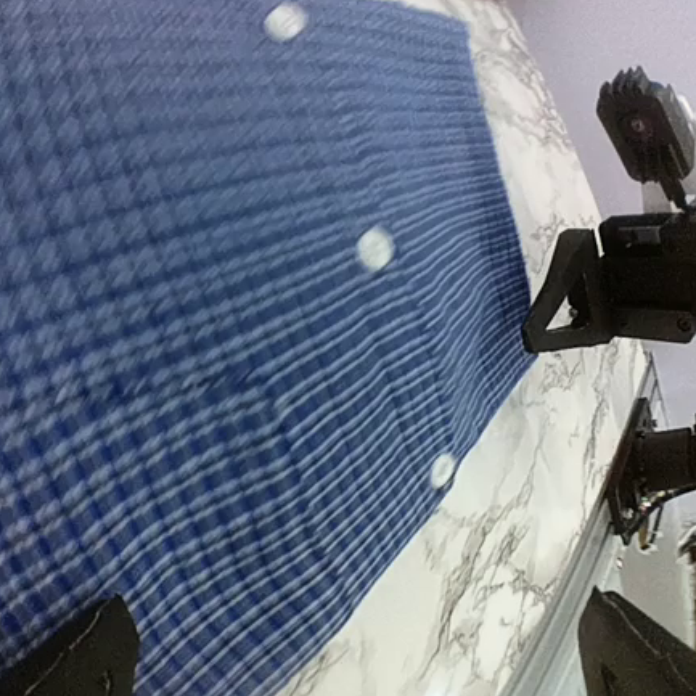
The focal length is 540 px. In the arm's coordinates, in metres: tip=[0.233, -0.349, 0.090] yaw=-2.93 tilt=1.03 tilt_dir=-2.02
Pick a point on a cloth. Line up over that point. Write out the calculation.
Cloth: pixel (126, 365)
Spot straight below the gripper: (212, 602)
Error right in the picture: about -0.032 m
Error up in the picture: about 0.056 m
Picture right, in the arm's axes = (cos(yaw), sin(yaw)) = (cos(-2.93), sin(-2.93)) = (-0.978, -0.210)
Picture up, in the arm's axes = (-sin(yaw), cos(yaw)) = (0.210, -0.978)
Move = error right * picture right + error up * picture up = -0.032 * (-0.978, -0.210) + 0.056 * (0.210, -0.978) = (0.043, -0.048) m
Goal = tip + move = (0.233, -0.349) + (0.043, -0.048) = (0.276, -0.397) m
Length of the move = sqrt(0.043^2 + (-0.048)^2) = 0.064 m
Lined up to begin with (within 0.02 m)? 0.064 >= 0.02, so no
